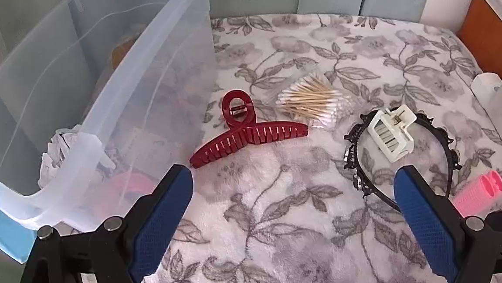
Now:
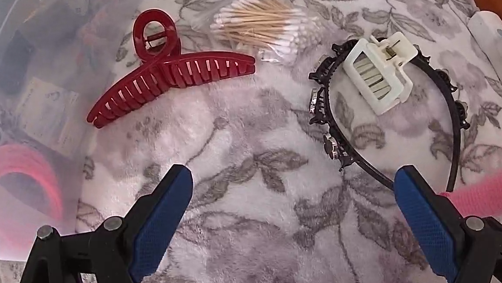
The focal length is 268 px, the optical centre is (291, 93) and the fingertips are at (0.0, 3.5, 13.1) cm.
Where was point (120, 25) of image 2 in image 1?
[202, 95]
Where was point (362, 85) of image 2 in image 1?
[380, 142]
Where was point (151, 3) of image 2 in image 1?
[227, 80]
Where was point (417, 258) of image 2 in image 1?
[418, 259]
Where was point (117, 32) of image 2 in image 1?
[201, 100]
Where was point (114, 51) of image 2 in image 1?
[201, 115]
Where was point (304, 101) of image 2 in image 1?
[341, 154]
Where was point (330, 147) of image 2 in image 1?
[357, 183]
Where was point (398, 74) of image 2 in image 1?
[403, 134]
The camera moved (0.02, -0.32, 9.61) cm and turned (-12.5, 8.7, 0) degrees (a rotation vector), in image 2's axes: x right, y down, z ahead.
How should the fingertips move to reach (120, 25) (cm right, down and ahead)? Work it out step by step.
Match in image 1: (202, 95)
Lens distortion: too large to triangulate
Depth by eye ~ 19.8 cm
Right of the camera ~ -15.3 cm
Down from the camera ~ -6.1 cm
From the fingertips = (right, down, depth) - fingertips = (-15.3, -6.1, 19.8) - (0.0, 3.5, 13.1) = (-15.3, -9.6, 6.7) cm
Would the fingertips close on that exact spot? no
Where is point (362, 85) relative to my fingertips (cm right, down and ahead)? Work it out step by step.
Match in image 1: (380, 142)
Lens distortion: too large to triangulate
Depth by eye ~ 19.6 cm
Right of the camera ~ 5.4 cm
Down from the camera ~ -0.6 cm
From the fingertips = (right, down, depth) - fingertips = (5.4, -0.6, 19.6) - (0.0, 3.5, 13.1) = (5.4, -4.1, 6.5) cm
Would the fingertips close on that exact spot? no
